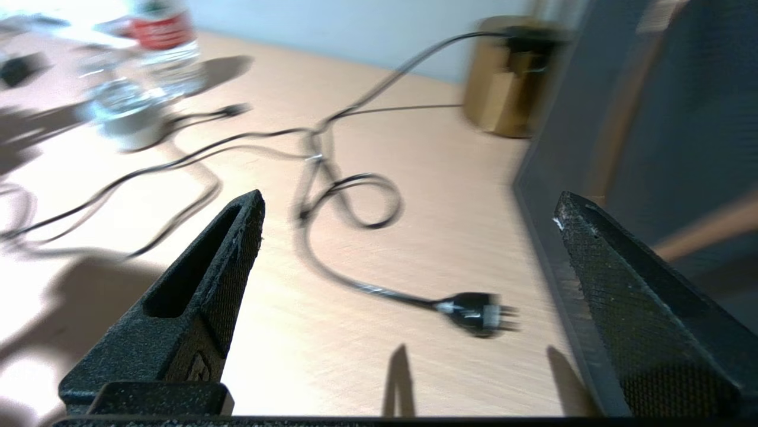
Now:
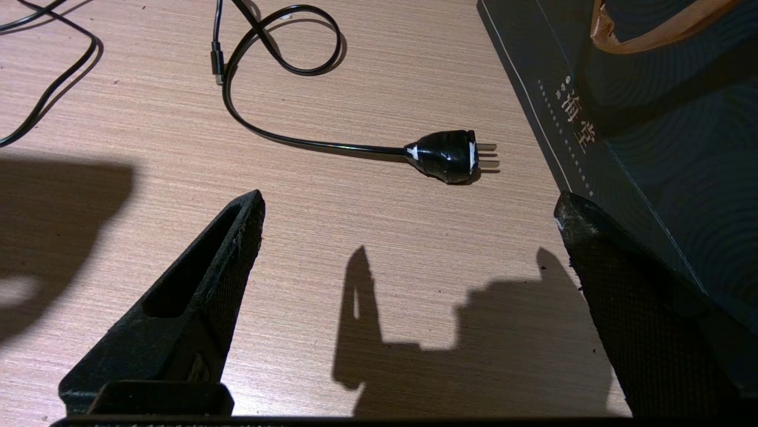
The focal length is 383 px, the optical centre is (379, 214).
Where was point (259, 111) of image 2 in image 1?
[327, 252]
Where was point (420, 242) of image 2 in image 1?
[445, 385]
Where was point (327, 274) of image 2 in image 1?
[365, 402]
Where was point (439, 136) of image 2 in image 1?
[470, 293]
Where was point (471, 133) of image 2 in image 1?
[498, 295]
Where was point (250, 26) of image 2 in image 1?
[331, 183]
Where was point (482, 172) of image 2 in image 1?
[504, 329]
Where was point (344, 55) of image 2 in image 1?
[401, 215]
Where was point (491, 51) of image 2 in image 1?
[519, 224]
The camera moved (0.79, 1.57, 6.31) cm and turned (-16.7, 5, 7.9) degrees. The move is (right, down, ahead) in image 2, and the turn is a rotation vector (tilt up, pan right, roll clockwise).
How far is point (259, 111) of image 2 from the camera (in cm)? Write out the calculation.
In image 1: (327, 252)
Lens distortion: small
Corrected for the turn = (327, 252) rotated by (16.7, -5, -7.9) degrees = (290, 149)
Parallax in y = 149 - 111 = 38 px
Pixels from centre = 149 - 214 = -65 px
Depth = (focal length × move down - pixels from centre × move ahead) / parallax = (383 × 1.57 - (-65) × 6.31) / 38 = (601.31 - (-410.15)) / 38 = 1011.46 / 38 = 26.6 cm
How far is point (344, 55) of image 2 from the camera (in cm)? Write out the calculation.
In image 1: (401, 215)
Lens distortion: small
Corrected for the turn = (401, 215) rotated by (16.7, -5, -7.9) degrees = (360, 100)
Parallax in y = 100 - 55 = 45 px
Pixels from centre = 100 - 214 = -114 px
Depth = (focal length × move down - pixels from centre × move ahead) / parallax = (383 × 1.57 - (-114) × 6.31) / 45 = (601.31 - (-719.34)) / 45 = 1320.65 / 45 = 29.3 cm
